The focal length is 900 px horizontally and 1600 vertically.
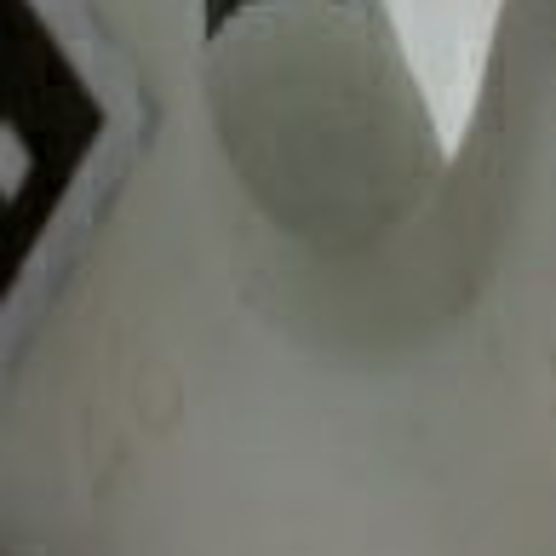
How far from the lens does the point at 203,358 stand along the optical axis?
67 millimetres

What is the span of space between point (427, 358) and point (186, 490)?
0.019m

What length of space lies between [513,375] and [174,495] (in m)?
0.026

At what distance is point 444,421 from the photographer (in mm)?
69

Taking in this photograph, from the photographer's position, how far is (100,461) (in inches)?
2.72

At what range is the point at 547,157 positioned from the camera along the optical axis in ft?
0.205

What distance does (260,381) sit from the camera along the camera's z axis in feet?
0.221

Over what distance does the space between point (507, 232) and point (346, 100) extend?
0.042 m

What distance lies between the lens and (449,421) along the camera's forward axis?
0.226 ft

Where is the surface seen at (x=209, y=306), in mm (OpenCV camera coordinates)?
(-5, 1, 66)

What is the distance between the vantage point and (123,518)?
0.232ft

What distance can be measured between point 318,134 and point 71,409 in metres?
0.041

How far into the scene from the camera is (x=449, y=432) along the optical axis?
0.226 feet

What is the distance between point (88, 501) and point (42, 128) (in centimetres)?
1.8

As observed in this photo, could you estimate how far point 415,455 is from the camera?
6.9 cm

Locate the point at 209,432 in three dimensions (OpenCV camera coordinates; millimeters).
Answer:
(-5, 6, 69)

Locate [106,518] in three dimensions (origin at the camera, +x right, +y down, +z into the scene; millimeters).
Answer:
(-13, 10, 71)
